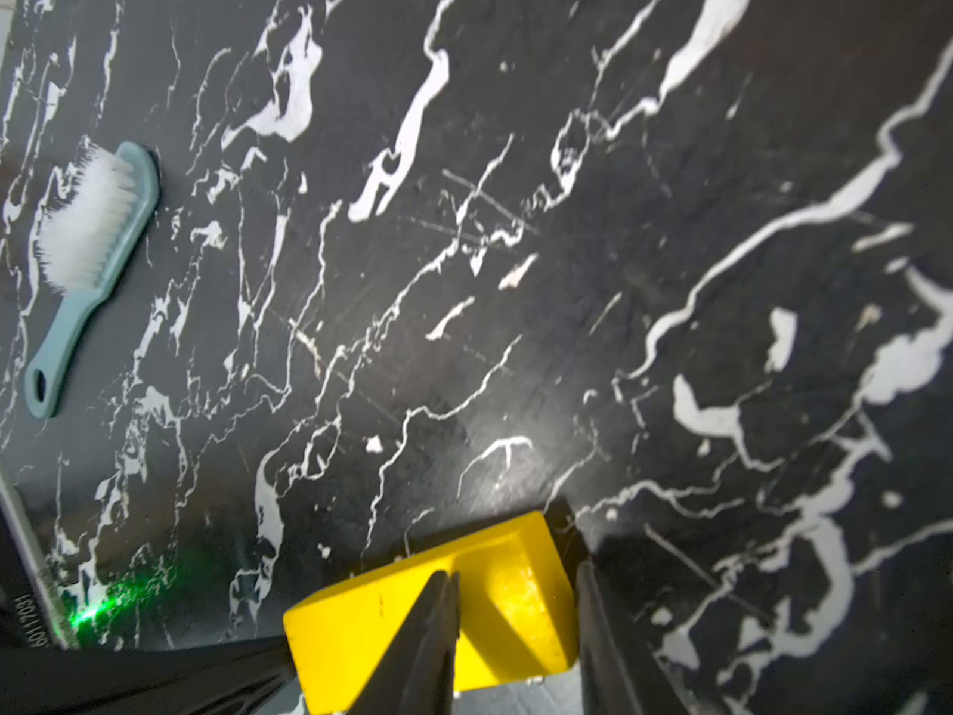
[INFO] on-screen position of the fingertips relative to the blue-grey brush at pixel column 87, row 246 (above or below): below
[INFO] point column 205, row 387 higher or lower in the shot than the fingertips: higher
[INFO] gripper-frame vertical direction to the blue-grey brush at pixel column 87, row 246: up
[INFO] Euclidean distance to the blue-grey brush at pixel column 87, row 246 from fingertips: 220 mm
